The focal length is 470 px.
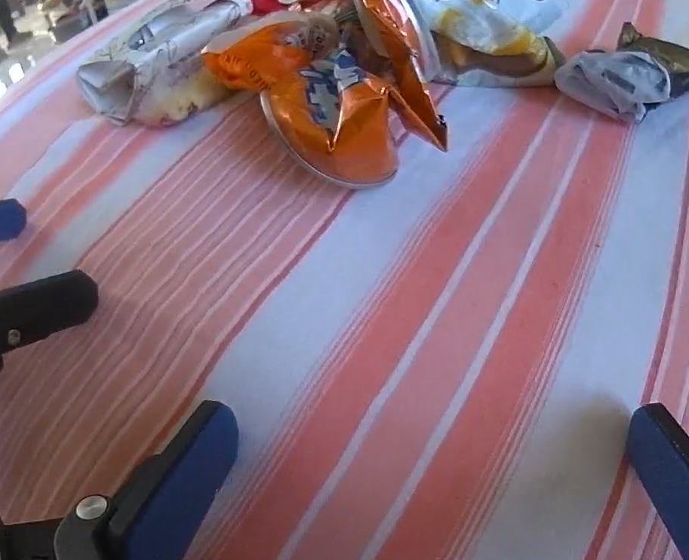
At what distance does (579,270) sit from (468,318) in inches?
1.48

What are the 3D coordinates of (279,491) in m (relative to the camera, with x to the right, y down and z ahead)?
(-0.017, 0.050, 0.102)

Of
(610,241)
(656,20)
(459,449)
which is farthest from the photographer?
(656,20)

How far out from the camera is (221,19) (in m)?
0.199

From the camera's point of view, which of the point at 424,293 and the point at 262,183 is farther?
the point at 262,183

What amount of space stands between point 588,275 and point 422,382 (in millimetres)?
59

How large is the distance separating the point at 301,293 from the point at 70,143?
0.177 meters

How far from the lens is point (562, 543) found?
0.083 meters

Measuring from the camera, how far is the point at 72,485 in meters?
0.107

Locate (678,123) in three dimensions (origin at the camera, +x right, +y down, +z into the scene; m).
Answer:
(0.142, -0.070, 0.155)

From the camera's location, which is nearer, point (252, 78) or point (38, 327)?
point (38, 327)

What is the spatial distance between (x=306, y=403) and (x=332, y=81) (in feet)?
0.324

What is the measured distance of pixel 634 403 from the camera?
0.098m

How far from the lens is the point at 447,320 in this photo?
4.80 inches

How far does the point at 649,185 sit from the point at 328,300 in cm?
11.9

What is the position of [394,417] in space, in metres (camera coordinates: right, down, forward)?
(0.011, 0.033, 0.108)

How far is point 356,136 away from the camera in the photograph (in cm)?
12.2

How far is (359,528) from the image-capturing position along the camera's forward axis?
94 millimetres

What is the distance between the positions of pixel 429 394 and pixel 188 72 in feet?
0.561

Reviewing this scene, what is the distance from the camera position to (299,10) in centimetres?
18.7

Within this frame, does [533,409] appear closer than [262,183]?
Yes

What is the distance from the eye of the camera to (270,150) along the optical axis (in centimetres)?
17.6

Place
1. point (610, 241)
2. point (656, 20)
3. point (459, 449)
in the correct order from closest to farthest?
point (459, 449) → point (610, 241) → point (656, 20)
